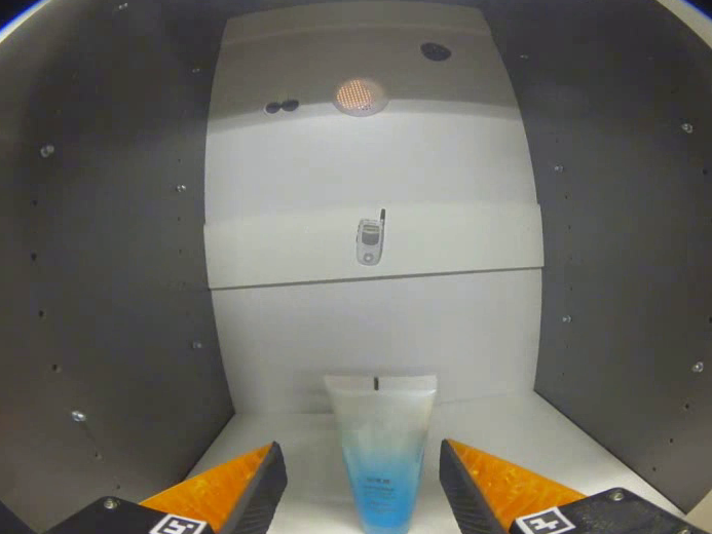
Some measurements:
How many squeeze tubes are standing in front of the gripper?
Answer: There is one squeeze tube.
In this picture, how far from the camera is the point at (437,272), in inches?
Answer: 12.7 in.
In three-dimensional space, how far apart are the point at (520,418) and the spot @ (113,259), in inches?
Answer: 14.7 in.
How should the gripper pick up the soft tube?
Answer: Grip its sides gently, without squeezing hard.
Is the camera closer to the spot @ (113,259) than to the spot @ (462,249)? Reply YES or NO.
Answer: YES.
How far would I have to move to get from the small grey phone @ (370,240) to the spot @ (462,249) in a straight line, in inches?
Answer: 3.6 in.
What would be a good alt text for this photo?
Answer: A gripper with orange fingers reaches toward a clear and blue tube inside a grey and white enclosure.
